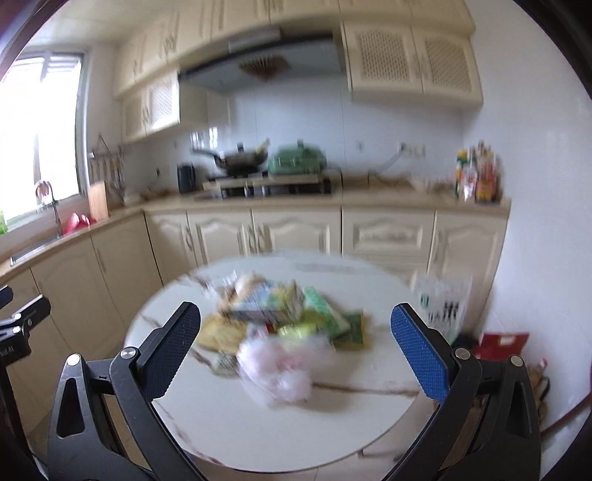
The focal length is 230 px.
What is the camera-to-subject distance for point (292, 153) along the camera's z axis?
985 mm

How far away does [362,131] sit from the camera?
4.126ft

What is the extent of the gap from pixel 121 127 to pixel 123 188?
55.1cm

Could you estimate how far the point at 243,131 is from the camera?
4.754 feet

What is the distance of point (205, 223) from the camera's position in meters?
1.115

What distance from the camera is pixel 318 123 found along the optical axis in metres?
1.311

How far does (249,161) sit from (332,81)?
0.751 meters

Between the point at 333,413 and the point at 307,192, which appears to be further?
the point at 307,192

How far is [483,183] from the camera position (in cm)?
72.6

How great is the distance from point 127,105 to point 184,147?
719 mm

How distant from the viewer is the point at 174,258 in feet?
4.199

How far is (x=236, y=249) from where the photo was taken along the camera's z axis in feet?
3.656

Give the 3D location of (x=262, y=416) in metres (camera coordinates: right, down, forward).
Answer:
(-0.037, 0.206, 0.205)

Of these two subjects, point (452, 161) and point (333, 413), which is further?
point (452, 161)

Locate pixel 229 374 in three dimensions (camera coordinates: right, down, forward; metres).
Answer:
(-0.088, 0.186, 0.263)

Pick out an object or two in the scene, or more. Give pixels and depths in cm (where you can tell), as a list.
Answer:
- clear bag (444, 303)
- plastic bag (278, 366): 25.5 cm

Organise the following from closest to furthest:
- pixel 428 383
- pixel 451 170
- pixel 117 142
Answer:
1. pixel 428 383
2. pixel 451 170
3. pixel 117 142

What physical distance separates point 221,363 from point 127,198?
173.4cm
